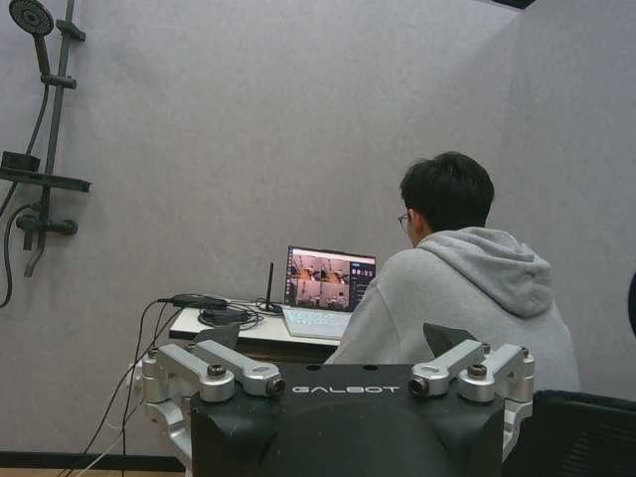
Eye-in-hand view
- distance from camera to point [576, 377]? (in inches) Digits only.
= 27
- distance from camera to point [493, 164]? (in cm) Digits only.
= 172
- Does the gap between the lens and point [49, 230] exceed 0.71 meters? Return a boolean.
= True
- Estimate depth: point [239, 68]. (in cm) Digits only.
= 153
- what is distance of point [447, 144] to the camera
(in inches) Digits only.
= 66
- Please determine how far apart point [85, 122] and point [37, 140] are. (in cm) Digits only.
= 18
